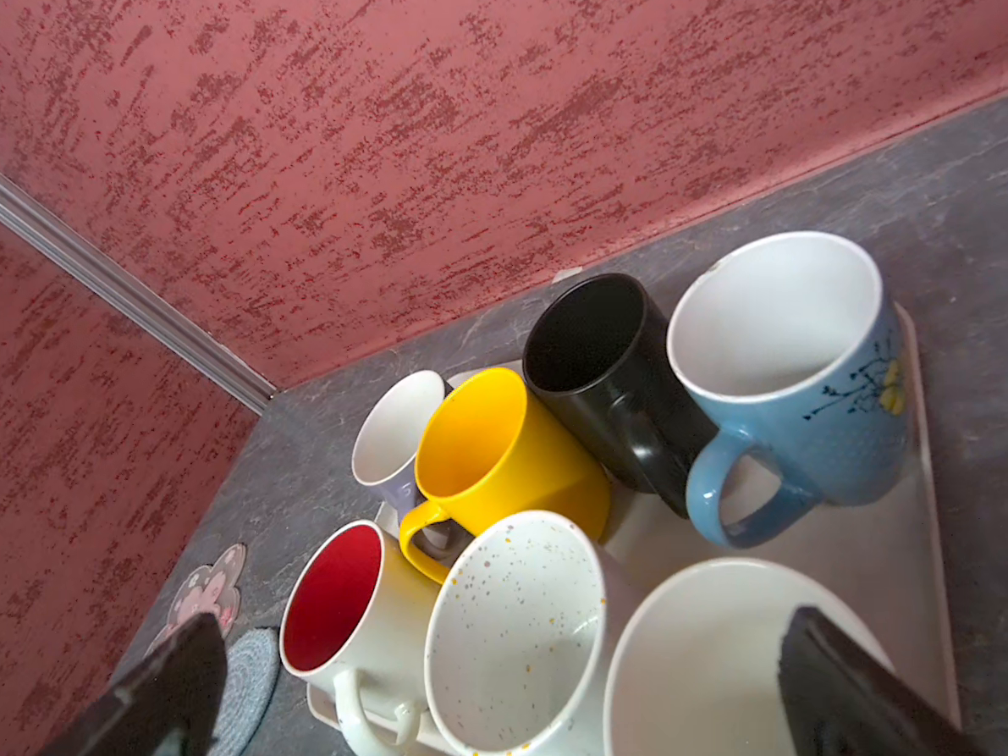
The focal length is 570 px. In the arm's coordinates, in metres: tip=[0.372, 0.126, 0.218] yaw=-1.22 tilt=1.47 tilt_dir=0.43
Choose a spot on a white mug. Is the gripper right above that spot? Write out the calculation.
White mug: pixel (536, 598)
Spot straight below the gripper: below the picture
Offset right in the picture ≈ -0.089 m
Offset up in the picture ≈ 0.114 m
Picture right, in the arm's axes = (cos(yaw), sin(yaw)) = (cos(-1.22), sin(-1.22)) = (0.344, -0.939)
Picture up, in the arm's axes = (-sin(yaw), cos(yaw)) = (0.939, 0.344)
Move = offset right * picture right + offset up * picture up = -0.089 * (0.344, -0.939) + 0.114 * (0.939, 0.344) = (0.076, 0.123) m
Target = tip + move = (0.372, 0.126) + (0.076, 0.123) = (0.448, 0.249) m
Distance to move = sqrt(0.076^2 + 0.123^2) = 0.145 m
Lined up (within 0.02 m)? 0.145 >= 0.02, so no
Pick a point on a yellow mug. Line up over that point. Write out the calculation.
Yellow mug: pixel (485, 426)
Spot straight below the gripper: below the picture
Offset right in the picture ≈ -0.102 m
Offset up in the picture ≈ 0.214 m
Picture right, in the arm's axes = (cos(yaw), sin(yaw)) = (cos(-1.22), sin(-1.22)) = (0.344, -0.939)
Picture up, in the arm's axes = (-sin(yaw), cos(yaw)) = (0.939, 0.344)
Move = offset right * picture right + offset up * picture up = -0.102 * (0.344, -0.939) + 0.214 * (0.939, 0.344) = (0.166, 0.169) m
Target = tip + move = (0.372, 0.126) + (0.166, 0.169) = (0.538, 0.295) m
Distance to move = sqrt(0.166^2 + 0.169^2) = 0.237 m
Already lined up (within 0.02 m)? 0.237 >= 0.02, so no
